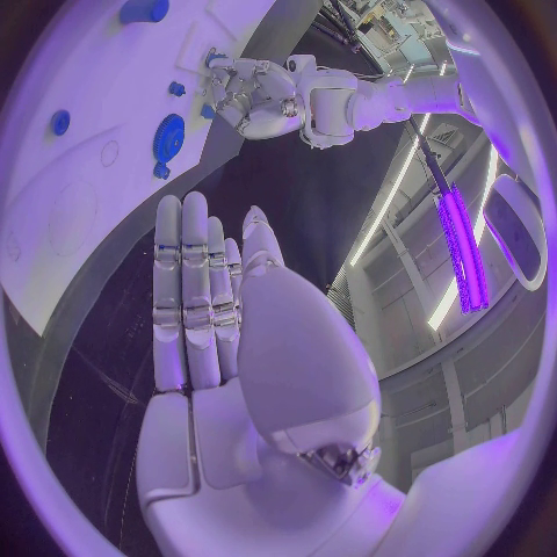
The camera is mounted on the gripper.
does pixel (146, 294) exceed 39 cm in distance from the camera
yes
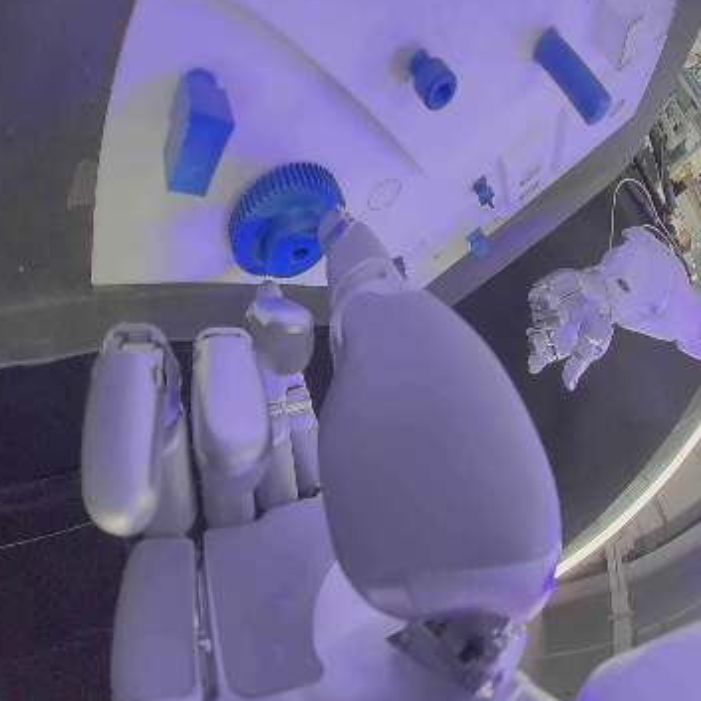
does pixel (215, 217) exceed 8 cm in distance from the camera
yes
